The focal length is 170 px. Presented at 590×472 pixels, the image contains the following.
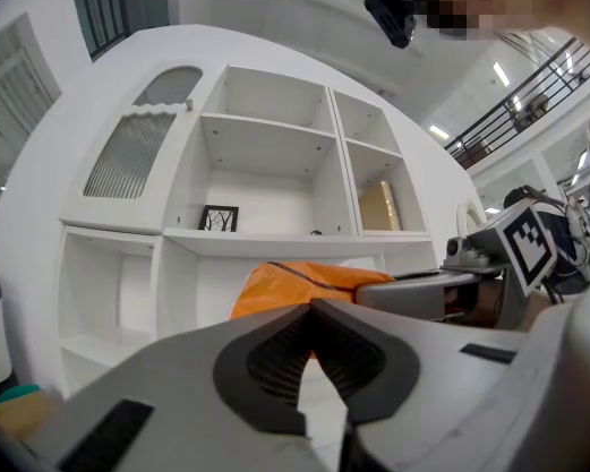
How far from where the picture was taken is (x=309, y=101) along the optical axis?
0.558m

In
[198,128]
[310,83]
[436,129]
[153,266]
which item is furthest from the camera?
[436,129]

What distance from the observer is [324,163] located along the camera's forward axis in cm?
50.2

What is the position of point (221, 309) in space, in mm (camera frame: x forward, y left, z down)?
(450, 207, 211)

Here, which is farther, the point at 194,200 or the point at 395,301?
the point at 194,200

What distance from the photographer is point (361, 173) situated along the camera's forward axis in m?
0.595

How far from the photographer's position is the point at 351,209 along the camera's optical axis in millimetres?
381

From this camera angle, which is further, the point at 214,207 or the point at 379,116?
the point at 379,116

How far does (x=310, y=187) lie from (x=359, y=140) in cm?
38.3

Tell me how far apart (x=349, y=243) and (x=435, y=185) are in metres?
1.120

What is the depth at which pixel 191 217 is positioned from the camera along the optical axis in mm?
402

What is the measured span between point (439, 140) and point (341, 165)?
15.666 feet

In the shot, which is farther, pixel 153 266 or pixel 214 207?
pixel 214 207

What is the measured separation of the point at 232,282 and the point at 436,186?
1.377 m

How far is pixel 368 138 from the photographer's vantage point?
65.4 cm

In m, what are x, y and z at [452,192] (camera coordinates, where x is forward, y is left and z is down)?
(1.043, -1.264, -0.319)

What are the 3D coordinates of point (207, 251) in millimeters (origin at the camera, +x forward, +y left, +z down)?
(409, 221, 43)

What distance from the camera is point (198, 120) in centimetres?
33.1

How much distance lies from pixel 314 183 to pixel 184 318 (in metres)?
0.554

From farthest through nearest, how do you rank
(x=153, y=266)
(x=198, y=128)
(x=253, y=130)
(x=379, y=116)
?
(x=379, y=116), (x=253, y=130), (x=198, y=128), (x=153, y=266)

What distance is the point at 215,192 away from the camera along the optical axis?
524 mm

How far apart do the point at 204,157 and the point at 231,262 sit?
0.317 m

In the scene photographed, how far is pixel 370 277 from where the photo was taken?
14.8 cm
